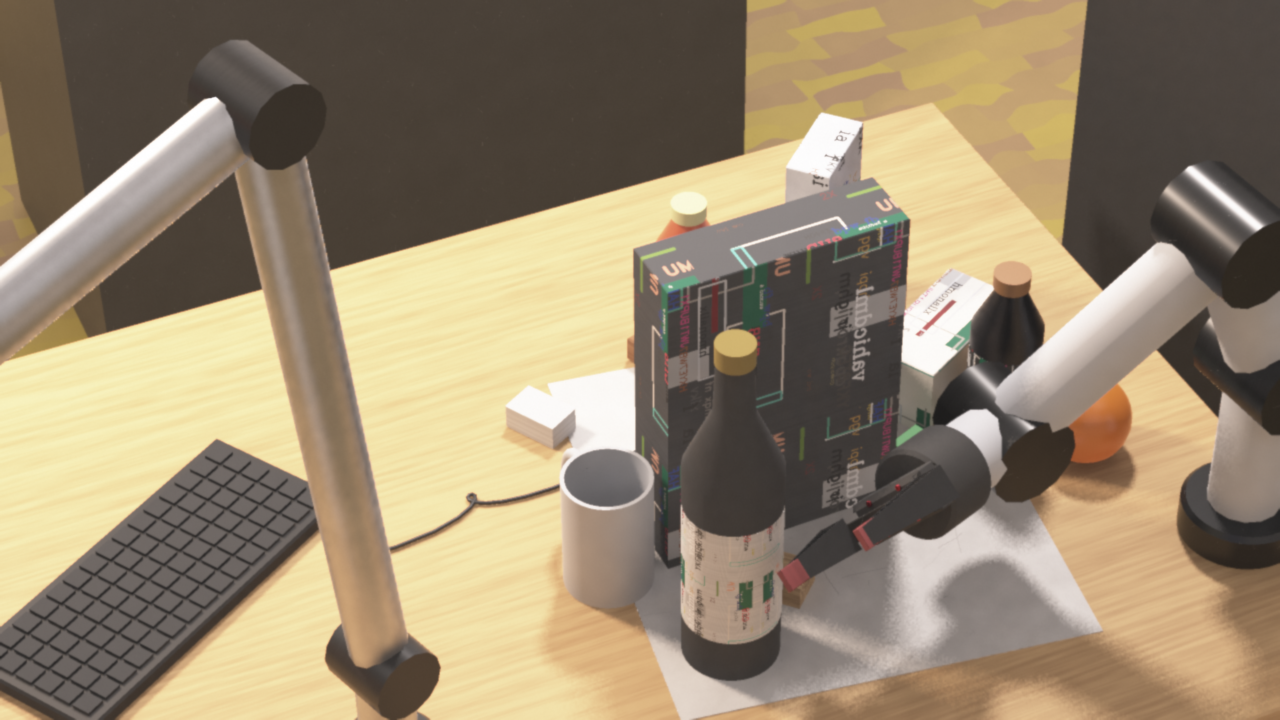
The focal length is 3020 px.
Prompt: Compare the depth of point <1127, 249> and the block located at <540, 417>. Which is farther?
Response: point <1127, 249>

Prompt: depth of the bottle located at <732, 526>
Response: roughly 217 cm

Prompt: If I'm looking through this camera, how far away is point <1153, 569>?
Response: roughly 236 cm

